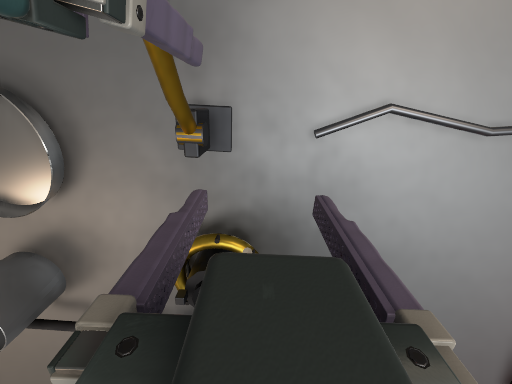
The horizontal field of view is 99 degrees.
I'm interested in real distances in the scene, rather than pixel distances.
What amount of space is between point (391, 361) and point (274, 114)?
397mm

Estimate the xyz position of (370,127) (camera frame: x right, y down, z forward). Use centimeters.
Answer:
(20.6, -11.6, 39.6)

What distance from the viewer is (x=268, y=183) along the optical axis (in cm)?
44.1

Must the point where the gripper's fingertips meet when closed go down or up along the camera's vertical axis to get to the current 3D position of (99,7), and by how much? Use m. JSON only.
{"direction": "up", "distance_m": 0.067}

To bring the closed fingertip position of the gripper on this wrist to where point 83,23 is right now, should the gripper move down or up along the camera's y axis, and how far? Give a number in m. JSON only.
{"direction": "up", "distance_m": 0.068}

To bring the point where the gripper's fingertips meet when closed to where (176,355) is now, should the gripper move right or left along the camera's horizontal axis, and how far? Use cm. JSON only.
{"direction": "left", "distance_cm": 2.2}

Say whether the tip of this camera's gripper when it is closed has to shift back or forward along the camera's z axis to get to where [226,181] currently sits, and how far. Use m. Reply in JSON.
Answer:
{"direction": "forward", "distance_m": 0.274}

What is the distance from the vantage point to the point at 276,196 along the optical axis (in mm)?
451

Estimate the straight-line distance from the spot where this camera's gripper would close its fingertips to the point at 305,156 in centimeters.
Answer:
27.6

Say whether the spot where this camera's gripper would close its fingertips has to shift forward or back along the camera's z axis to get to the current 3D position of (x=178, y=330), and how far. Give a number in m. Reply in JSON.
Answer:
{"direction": "back", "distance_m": 0.114}

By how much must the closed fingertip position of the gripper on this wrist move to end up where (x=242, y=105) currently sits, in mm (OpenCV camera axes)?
(-28, -160, 220)

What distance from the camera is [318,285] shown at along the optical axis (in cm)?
4.2

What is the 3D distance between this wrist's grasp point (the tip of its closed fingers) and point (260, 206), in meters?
0.293

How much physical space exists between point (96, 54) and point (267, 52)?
28.3cm

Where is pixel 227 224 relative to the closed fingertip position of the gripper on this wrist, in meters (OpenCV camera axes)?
(-0.066, 0.063, 0.310)

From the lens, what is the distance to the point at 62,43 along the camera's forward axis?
361 mm

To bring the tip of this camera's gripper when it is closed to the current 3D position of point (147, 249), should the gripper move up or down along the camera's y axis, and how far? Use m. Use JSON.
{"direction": "down", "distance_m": 0.018}

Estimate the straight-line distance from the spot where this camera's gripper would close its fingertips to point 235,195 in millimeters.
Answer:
288

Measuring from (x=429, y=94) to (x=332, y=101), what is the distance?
0.162 metres

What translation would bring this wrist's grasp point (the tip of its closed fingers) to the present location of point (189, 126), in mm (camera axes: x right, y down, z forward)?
(-94, -97, 130)
